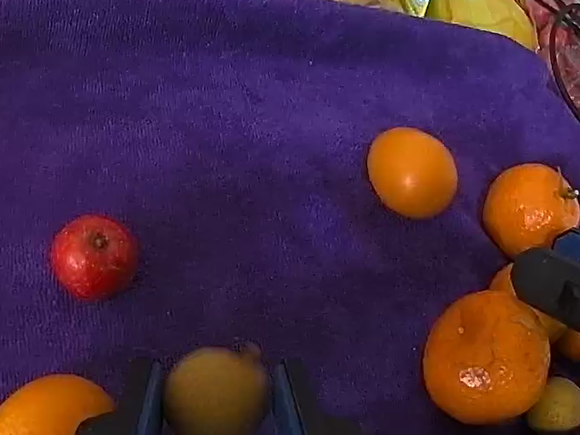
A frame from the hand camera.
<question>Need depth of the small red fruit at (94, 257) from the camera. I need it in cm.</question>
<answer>It's roughly 13.7 centimetres from the lens.</answer>
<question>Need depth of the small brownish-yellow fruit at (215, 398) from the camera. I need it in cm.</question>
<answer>It's roughly 10.4 centimetres from the lens.</answer>
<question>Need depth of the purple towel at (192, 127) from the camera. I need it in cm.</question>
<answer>It's roughly 19.2 centimetres from the lens.</answer>
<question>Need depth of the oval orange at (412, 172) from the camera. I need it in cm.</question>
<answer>It's roughly 18.0 centimetres from the lens.</answer>
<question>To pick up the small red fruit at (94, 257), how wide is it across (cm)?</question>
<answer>Around 2.4 centimetres, I'd say.</answer>
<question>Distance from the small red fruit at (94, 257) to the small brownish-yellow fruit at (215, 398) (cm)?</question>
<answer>The distance is about 5.4 centimetres.</answer>
